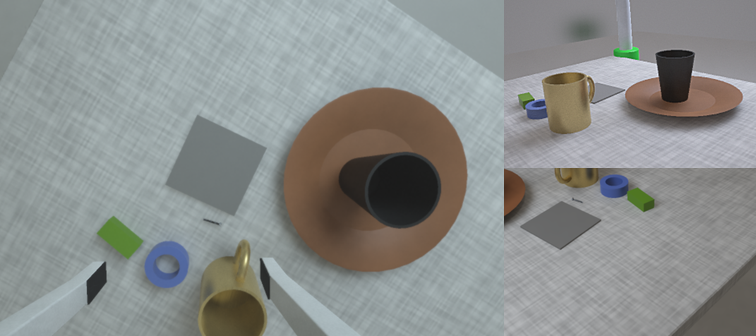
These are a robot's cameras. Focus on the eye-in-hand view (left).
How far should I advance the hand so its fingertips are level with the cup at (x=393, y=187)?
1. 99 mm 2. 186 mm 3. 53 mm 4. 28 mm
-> 2.
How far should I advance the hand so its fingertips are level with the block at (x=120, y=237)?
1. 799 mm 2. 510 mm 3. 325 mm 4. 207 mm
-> 4.
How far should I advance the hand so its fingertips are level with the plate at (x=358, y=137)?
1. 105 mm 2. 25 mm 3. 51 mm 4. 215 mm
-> 4.
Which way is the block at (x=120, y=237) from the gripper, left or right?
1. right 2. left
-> 2.
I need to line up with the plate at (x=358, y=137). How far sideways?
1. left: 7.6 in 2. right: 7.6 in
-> 2.
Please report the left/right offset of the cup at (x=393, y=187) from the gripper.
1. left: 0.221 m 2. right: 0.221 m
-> 2.
